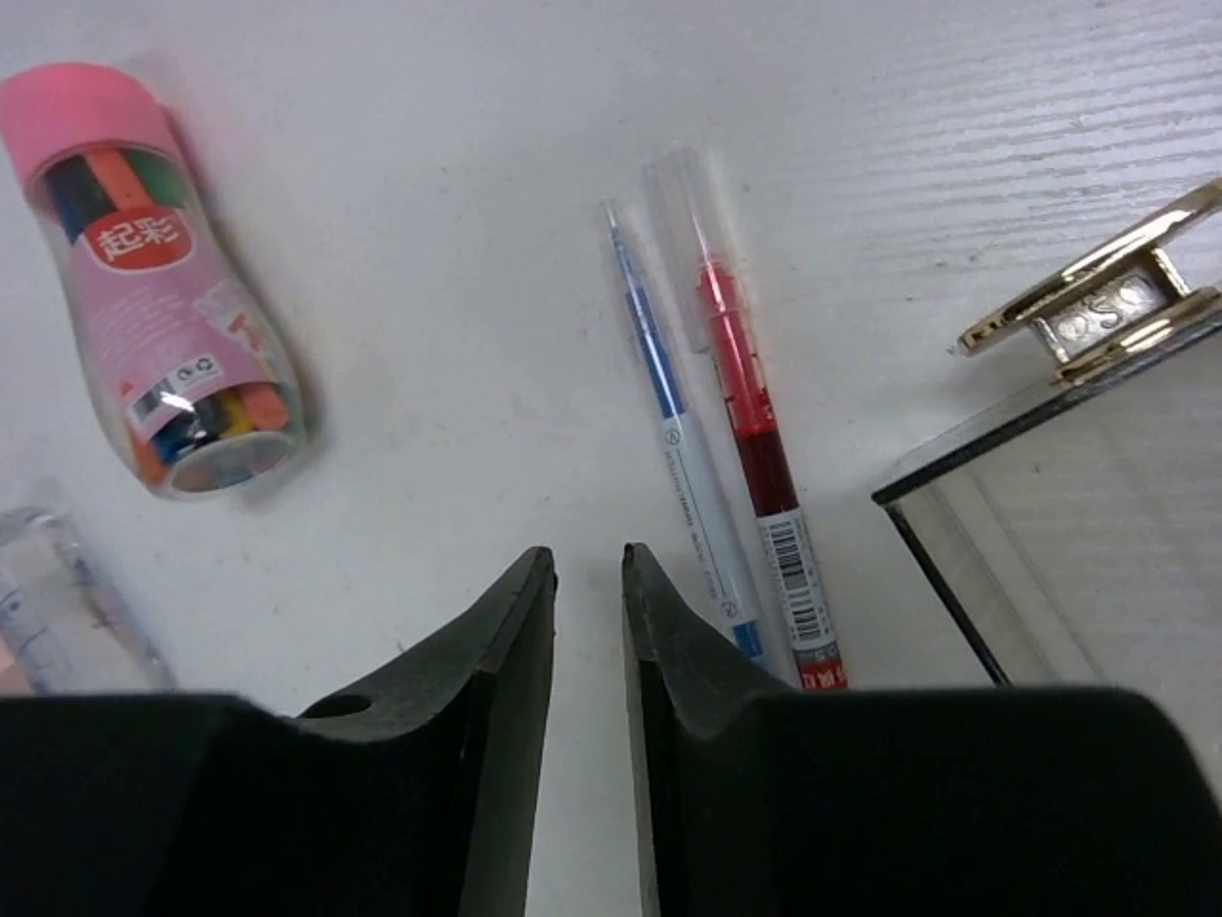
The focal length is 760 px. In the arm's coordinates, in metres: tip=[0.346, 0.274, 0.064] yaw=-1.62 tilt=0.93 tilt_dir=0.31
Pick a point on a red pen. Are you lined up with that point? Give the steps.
Red pen: pixel (684, 218)
Where the gripper would land if it went straight down: (654, 541)
Error right in the picture ≈ 0.010 m
Error up in the picture ≈ 0.074 m
Picture right, in the arm's axes = (cos(yaw), sin(yaw)) = (cos(-1.62), sin(-1.62)) = (-0.049, -0.999)
Picture up, in the arm's axes = (-sin(yaw), cos(yaw)) = (0.999, -0.049)
Move = error right · picture right + error up · picture up = 0.010 · (-0.049, -0.999) + 0.074 · (0.999, -0.049) = (0.073, -0.014) m
Goal = tip + move = (0.346, 0.274) + (0.073, -0.014) = (0.419, 0.260) m
Length of the move = √(0.073² + (-0.014)²) = 0.074 m
Lined up (within 0.02 m)? 0.074 ≥ 0.02, so no
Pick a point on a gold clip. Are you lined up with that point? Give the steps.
Gold clip: pixel (1121, 297)
Where the gripper would land if it went straight down: (654, 541)
Error right in the picture ≈ 0.089 m
Error up in the picture ≈ 0.043 m
Picture right, in the arm's axes = (cos(yaw), sin(yaw)) = (cos(-1.62), sin(-1.62)) = (-0.049, -0.999)
Picture up, in the arm's axes = (-sin(yaw), cos(yaw)) = (0.999, -0.049)
Move = error right · picture right + error up · picture up = 0.089 · (-0.049, -0.999) + 0.043 · (0.999, -0.049) = (0.039, -0.091) m
Goal = tip + move = (0.346, 0.274) + (0.039, -0.091) = (0.385, 0.183) m
Length of the move = √(0.039² + (-0.091)²) = 0.099 m
Lined up (within 0.02 m)? 0.099 ≥ 0.02, so no
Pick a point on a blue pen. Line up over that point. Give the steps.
Blue pen: pixel (701, 501)
Where the gripper would land if it went straight down: (654, 541)
Error right in the picture ≈ 0.013 m
Error up in the picture ≈ 0.010 m
Picture right, in the arm's axes = (cos(yaw), sin(yaw)) = (cos(-1.62), sin(-1.62)) = (-0.049, -0.999)
Picture up, in the arm's axes = (-sin(yaw), cos(yaw)) = (0.999, -0.049)
Move = error right · picture right + error up · picture up = 0.013 · (-0.049, -0.999) + 0.010 · (0.999, -0.049) = (0.009, -0.013) m
Goal = tip + move = (0.346, 0.274) + (0.009, -0.013) = (0.355, 0.261) m
Length of the move = √(0.009² + (-0.013)²) = 0.016 m
Lined up before moving (within 0.02 m)? 0.016 < 0.02, so yes
